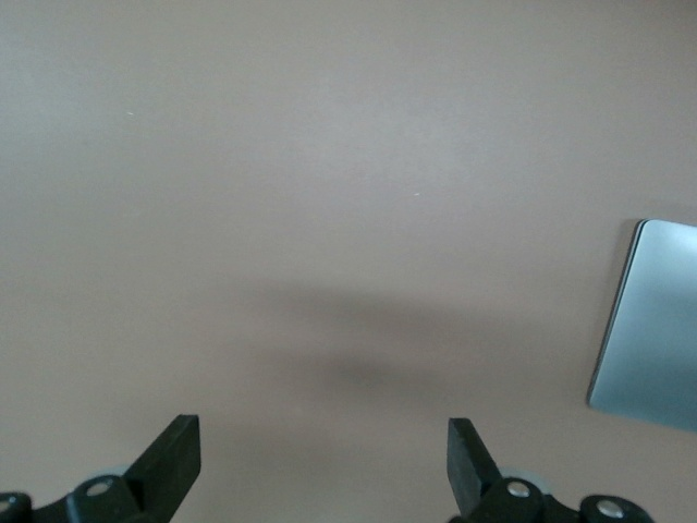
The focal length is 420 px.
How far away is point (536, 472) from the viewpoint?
47.1 centimetres

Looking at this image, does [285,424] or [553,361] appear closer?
[553,361]

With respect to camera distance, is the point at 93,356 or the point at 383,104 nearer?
the point at 383,104

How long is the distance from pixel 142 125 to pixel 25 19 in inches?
6.72

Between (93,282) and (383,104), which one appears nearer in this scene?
(383,104)

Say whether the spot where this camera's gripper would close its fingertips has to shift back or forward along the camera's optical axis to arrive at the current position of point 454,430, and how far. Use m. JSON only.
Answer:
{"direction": "back", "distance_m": 0.022}

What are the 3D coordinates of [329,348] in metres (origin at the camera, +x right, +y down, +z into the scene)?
(-0.025, 0.092, 0.475)

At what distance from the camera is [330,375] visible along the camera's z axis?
1.570 feet

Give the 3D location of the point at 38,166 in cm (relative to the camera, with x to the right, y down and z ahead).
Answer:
(-36.0, -11.5, 48.1)

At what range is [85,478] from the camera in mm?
525

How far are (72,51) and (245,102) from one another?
204 mm

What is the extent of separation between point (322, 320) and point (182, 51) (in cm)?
32.9

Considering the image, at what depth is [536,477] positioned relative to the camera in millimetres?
470

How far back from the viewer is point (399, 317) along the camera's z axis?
0.46 m

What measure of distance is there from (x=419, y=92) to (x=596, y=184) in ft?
0.67

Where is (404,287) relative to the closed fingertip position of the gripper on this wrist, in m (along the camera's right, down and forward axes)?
(0.067, -0.040, 0.295)

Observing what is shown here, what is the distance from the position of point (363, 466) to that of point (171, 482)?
1.326 ft

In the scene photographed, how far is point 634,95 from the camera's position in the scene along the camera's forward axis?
0.41 m

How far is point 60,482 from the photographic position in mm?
529

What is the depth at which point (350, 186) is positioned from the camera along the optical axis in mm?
451

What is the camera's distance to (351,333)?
47.1cm

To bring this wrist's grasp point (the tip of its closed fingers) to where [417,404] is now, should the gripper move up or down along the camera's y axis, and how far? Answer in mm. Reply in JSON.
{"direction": "down", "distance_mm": 93}

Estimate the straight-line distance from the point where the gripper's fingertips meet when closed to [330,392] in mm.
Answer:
327

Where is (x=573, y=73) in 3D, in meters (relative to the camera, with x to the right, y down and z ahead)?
(0.221, -0.192, 0.418)

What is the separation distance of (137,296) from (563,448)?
0.51m
